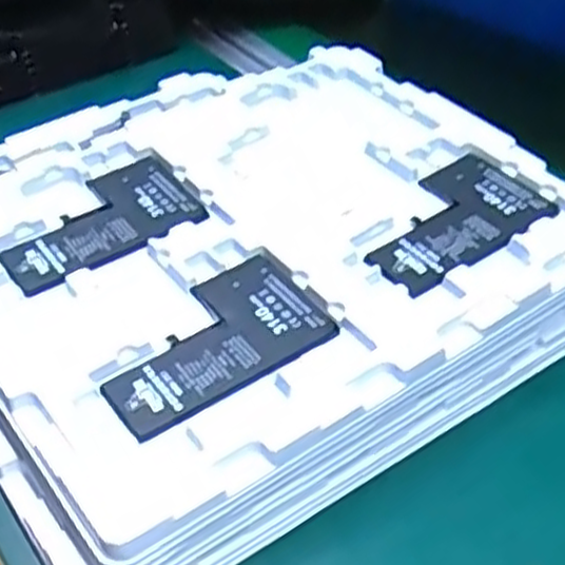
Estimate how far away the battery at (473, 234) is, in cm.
36.9
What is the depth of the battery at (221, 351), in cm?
32.5
